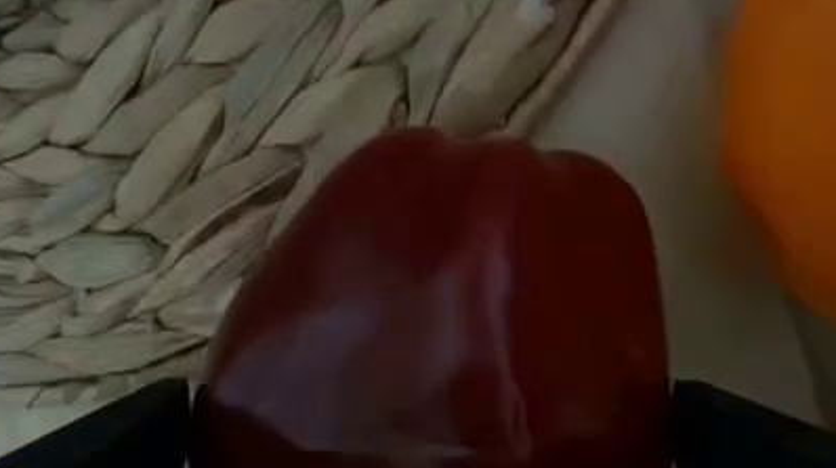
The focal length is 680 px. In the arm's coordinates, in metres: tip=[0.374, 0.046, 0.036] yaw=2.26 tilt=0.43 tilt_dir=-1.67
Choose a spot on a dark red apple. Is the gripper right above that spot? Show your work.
Dark red apple: pixel (427, 387)
Where the gripper would land: (443, 416)
Error right in the picture ≈ 0.003 m
Error up in the picture ≈ 0.008 m
Picture right, in the arm's axes = (cos(yaw), sin(yaw)) = (cos(2.26), sin(2.26)) = (-0.636, 0.772)
Picture up, in the arm's axes = (-sin(yaw), cos(yaw)) = (-0.772, -0.636)
Move = error right * picture right + error up * picture up = 0.003 * (-0.636, 0.772) + 0.008 * (-0.772, -0.636) = (-0.008, -0.003) m
Target = tip + move = (0.374, 0.046) + (-0.008, -0.003) = (0.366, 0.043) m
Distance to move = sqrt((-0.008)^2 + (-0.003)^2) = 0.009 m
Lined up (within 0.02 m)? 0.009 < 0.02, so yes
